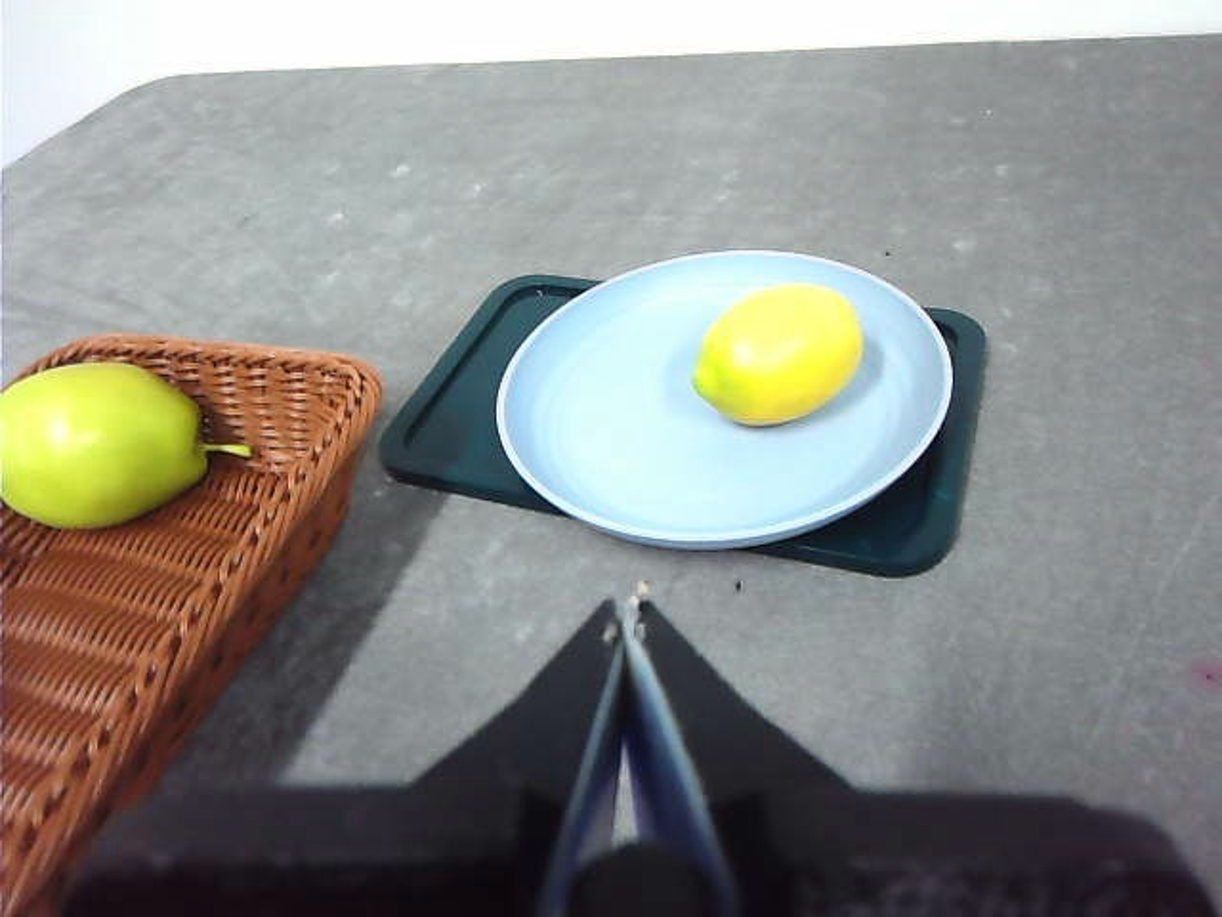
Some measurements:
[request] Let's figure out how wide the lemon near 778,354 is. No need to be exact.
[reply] approx. 0.07 meters
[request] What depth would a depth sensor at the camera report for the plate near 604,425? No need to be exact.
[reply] approx. 0.40 meters
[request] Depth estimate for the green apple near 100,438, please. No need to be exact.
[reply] approx. 0.36 meters
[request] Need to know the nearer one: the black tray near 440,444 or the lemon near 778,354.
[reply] the lemon
